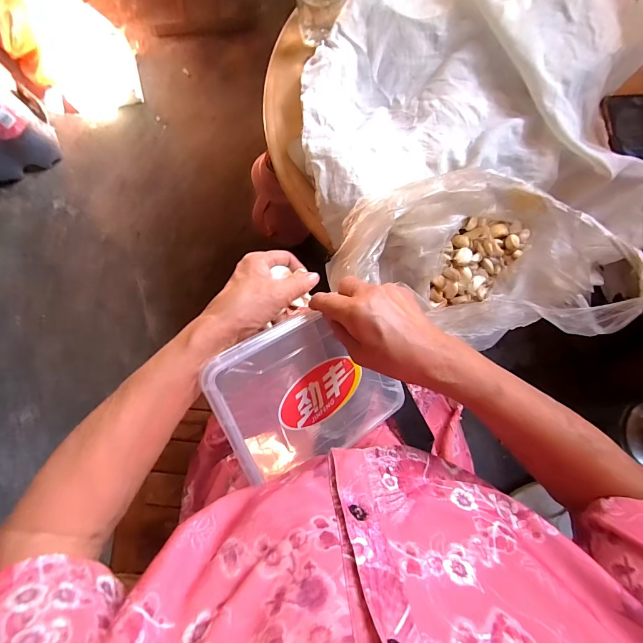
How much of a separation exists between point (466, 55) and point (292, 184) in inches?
11.65

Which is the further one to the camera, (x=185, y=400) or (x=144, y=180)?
(x=144, y=180)

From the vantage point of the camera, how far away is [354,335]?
285mm

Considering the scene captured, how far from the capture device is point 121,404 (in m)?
0.271

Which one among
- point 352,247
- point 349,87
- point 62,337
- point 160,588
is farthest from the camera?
point 62,337

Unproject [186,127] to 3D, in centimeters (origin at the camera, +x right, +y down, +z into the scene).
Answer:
(-38.8, -56.3, 104.0)

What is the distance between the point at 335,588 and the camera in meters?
0.184

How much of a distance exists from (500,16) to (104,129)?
1036mm

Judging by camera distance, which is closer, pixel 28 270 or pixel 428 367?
pixel 428 367

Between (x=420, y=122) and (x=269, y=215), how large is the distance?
51.8 cm

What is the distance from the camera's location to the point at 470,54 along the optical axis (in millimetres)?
486

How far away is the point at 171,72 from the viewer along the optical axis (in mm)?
1050

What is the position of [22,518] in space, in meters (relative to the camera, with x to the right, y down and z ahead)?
(-0.195, 0.129, 0.238)

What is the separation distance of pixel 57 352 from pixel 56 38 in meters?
0.806

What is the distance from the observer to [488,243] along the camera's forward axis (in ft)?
1.577

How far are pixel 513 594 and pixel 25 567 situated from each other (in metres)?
0.283

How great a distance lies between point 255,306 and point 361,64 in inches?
16.77

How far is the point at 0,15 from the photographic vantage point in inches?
34.07

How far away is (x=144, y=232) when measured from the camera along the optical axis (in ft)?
3.351

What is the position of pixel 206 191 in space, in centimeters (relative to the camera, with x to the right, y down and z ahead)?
(-32.7, -37.3, 102.8)

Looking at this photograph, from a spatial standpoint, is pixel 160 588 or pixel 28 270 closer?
pixel 160 588

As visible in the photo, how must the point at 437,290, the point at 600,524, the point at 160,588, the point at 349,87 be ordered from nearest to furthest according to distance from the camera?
the point at 160,588 < the point at 600,524 < the point at 437,290 < the point at 349,87

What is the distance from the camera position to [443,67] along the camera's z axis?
18.95 inches
